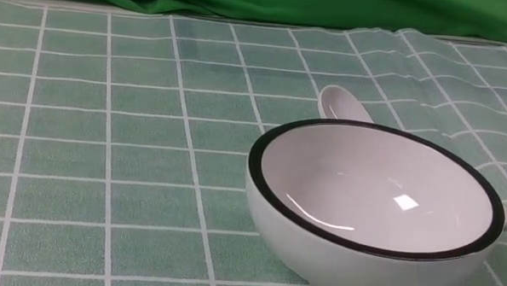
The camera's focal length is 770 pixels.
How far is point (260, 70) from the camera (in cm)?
54.3
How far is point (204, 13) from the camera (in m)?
0.612
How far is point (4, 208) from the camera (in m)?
0.372
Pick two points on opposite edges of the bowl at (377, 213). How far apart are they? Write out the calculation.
Physical size ≈ 10.9 cm
Opposite edges: (248, 204), (503, 221)
Size in pixels = √((503 - 248)² + (221 - 204)²) = 256 px
